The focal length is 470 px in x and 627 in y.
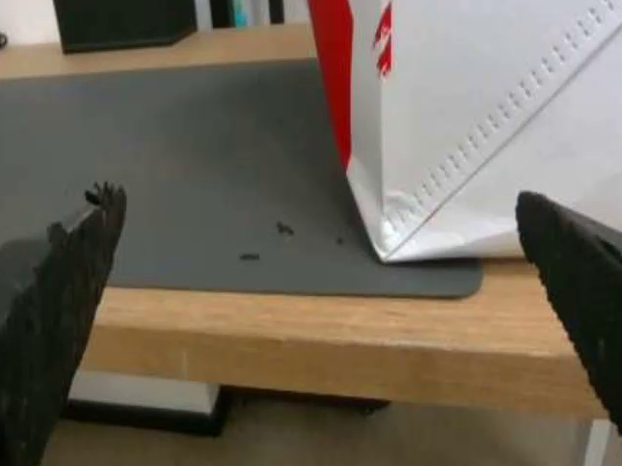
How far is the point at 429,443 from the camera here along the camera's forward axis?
1.16 metres

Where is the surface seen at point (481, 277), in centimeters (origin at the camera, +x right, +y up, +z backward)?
(8.2, -1.6, -23.2)

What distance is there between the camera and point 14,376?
0.256 ft

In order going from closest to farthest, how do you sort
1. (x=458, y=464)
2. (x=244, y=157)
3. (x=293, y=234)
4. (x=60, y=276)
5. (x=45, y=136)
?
(x=60, y=276) < (x=293, y=234) < (x=244, y=157) < (x=45, y=136) < (x=458, y=464)

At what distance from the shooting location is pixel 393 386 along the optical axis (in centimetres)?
21.5

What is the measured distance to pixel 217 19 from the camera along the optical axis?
3.206 feet

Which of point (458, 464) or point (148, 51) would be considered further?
point (458, 464)

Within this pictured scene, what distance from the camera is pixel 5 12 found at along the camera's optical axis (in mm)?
887

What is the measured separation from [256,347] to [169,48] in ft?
2.02

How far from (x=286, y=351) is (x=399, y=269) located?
0.07m

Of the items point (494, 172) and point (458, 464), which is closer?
point (494, 172)

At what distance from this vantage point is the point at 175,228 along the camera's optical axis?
0.981ft

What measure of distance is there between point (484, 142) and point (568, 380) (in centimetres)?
8.2

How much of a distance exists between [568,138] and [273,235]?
0.16 metres

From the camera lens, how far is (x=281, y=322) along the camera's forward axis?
22.3cm

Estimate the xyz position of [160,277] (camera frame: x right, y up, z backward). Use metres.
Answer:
(-0.084, -0.018, -0.257)

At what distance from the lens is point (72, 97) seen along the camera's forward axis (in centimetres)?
55.4

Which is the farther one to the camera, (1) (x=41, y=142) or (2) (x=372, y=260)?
(1) (x=41, y=142)

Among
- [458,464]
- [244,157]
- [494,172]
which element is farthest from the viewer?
[458,464]

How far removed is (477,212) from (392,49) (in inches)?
2.75

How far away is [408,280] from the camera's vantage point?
0.24 meters

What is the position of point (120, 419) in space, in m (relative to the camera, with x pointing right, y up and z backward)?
(-0.515, -0.375, -1.248)

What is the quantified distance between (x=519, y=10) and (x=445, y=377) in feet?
0.39
